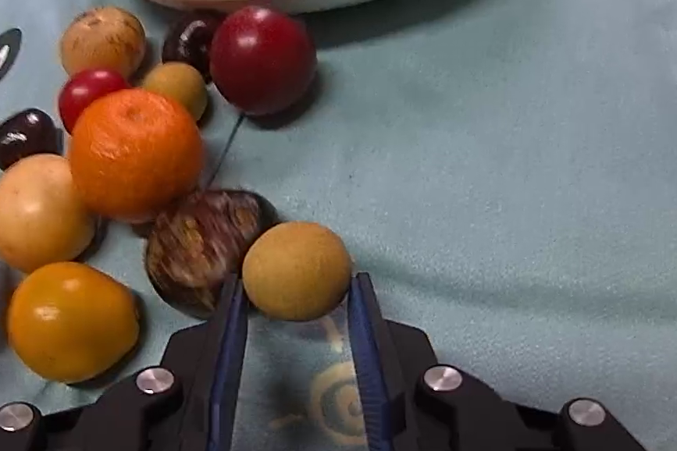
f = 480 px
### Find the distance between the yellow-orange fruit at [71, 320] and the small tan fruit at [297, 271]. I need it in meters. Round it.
Approximately 0.07 m

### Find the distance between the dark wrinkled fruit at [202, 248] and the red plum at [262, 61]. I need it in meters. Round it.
Approximately 0.07 m

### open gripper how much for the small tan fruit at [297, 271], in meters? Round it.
Approximately 0.03 m

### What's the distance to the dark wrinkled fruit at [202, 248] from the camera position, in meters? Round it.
Approximately 0.13 m

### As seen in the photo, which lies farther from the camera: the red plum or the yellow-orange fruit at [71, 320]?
The red plum

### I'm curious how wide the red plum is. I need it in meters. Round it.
Approximately 0.04 m

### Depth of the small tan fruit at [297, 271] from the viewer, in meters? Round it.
Approximately 0.11 m

